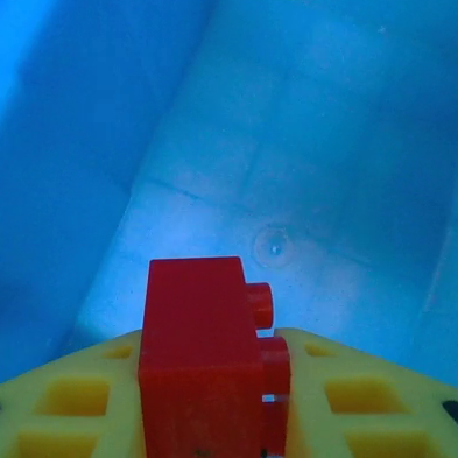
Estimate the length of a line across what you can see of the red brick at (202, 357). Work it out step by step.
Physical span ~ 2.4 cm
Edge pixels: (139, 357), (288, 357)
Span in the image = 288 - 139 = 149 px
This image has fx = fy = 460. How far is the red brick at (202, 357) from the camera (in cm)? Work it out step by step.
Distance from the camera = focal length * physical span / span in the image = 460 * 2.4 / 149 = 7.4 cm
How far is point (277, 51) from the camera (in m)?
0.202
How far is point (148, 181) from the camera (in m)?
0.190
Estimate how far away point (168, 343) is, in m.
0.073
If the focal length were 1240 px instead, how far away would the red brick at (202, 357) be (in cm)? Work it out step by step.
Distance from the camera = focal length * physical span / span in the image = 1240 * 2.4 / 149 = 20.0 cm
